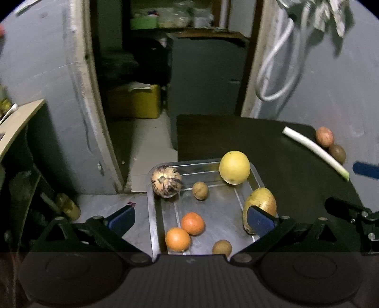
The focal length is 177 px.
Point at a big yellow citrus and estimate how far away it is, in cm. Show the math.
Location: (234, 167)
Edge pixels: (234, 150), (234, 185)
Size in the image = 185 - 150 = 35 px
Physical size ≈ 6.1 cm
Depth = focal length × physical size / size in the image = 177 × 6.1 / 35 = 30.8 cm
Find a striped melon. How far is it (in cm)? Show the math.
Location: (166, 181)
Edge pixels: (163, 165), (169, 197)
Size in the image = √((169 - 163)² + (197 - 165)²) = 33 px
Physical size ≈ 5.3 cm
Depth = focal length × physical size / size in the image = 177 × 5.3 / 33 = 28.4 cm
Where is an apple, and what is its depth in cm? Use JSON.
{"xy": [325, 136], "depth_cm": 41.7}
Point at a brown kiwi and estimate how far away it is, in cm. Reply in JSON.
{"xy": [337, 152], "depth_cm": 37.6}
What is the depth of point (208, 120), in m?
0.461
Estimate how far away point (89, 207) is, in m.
1.042
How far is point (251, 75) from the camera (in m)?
0.684
